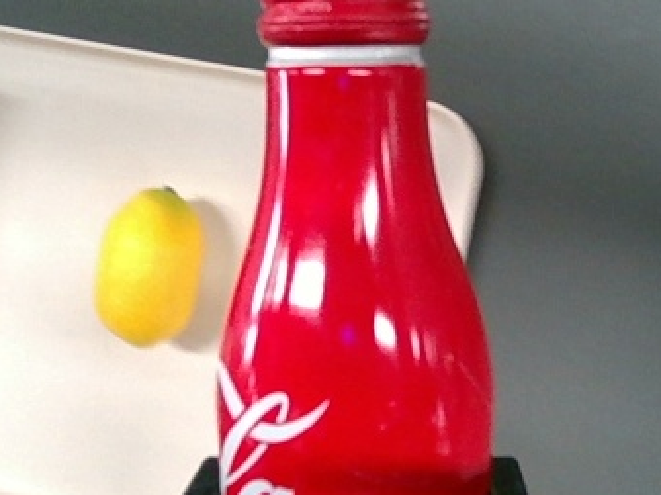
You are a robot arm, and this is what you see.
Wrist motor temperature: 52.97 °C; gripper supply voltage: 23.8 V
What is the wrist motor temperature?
52.97 °C
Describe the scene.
A shiny red bottle with white lettering fills the middle of the view, close to the camera, with dark gripper tips at its lower sides. Behind it, a yellow lemon-like fruit lies on a pale, cream-colored tray. The tray rests on a dark gray surface.
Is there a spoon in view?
No, there is no spoon in view.
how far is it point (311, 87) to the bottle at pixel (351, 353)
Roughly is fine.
approx. 39 millimeters
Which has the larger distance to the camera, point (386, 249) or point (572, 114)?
point (572, 114)
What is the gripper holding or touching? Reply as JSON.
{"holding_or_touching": "red bottle"}
